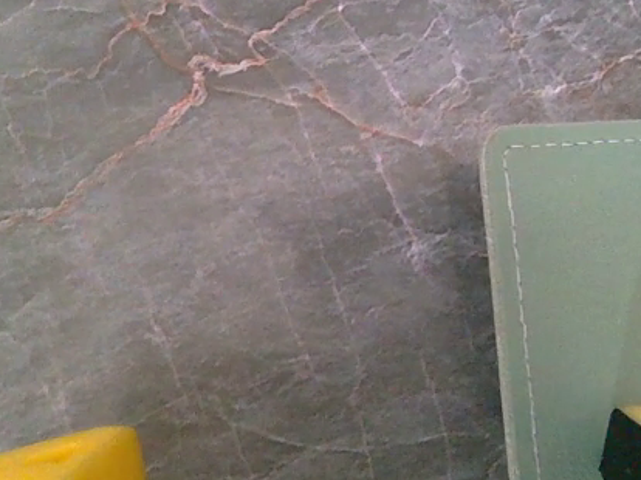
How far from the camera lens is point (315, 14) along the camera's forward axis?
116 mm

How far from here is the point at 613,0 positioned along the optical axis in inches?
4.39

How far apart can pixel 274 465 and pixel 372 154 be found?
0.198 feet

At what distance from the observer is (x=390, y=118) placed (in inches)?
4.50

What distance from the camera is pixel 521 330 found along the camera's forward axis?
10.4 centimetres

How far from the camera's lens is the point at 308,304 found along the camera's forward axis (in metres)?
0.115

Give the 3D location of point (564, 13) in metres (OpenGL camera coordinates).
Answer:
(0.047, 0.044, -0.112)

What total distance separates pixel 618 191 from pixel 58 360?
0.352ft

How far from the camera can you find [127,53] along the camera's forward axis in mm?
118

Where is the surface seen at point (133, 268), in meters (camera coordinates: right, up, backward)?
(-0.035, -0.005, -0.117)

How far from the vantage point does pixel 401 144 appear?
114mm

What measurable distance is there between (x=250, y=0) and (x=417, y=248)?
5.7cm

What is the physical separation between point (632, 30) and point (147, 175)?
97mm

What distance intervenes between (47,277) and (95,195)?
0.70 inches

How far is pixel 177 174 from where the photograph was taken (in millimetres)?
117

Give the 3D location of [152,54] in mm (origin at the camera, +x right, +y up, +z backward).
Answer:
(-32, 36, -118)

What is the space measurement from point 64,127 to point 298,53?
4.7 cm

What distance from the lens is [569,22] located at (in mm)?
112
